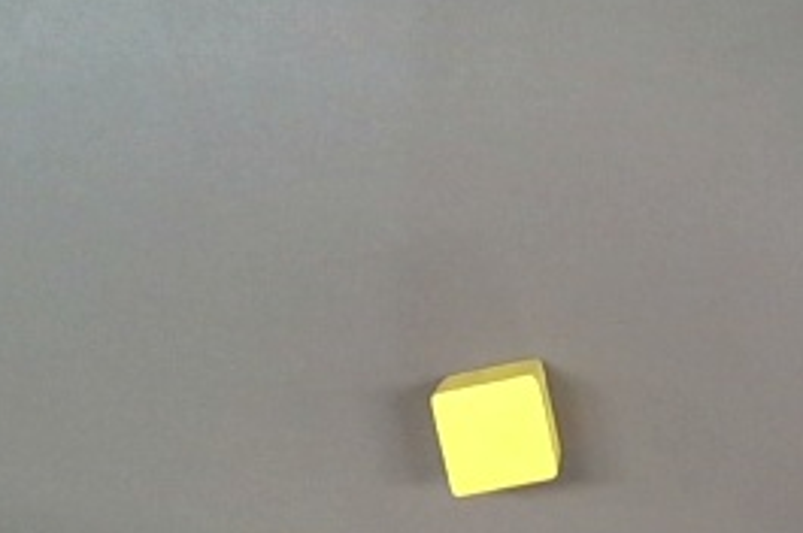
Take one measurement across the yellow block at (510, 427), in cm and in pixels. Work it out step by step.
True span ≈ 5.5 cm
Edge pixels: (436, 442), (555, 418)
Span in the image = √((555 - 436)² + (442 - 418)²) = 121 px
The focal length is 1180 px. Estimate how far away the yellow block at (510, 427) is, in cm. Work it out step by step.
Depth = focal length · true span / span in the image = 1180 · 5.5 / 121 = 53.6 cm
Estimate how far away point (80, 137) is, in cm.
54.9
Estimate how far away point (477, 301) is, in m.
0.565
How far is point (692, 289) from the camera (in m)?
0.562
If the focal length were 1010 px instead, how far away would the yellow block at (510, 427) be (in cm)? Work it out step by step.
Depth = focal length · true span / span in the image = 1010 · 5.5 / 121 = 45.9 cm
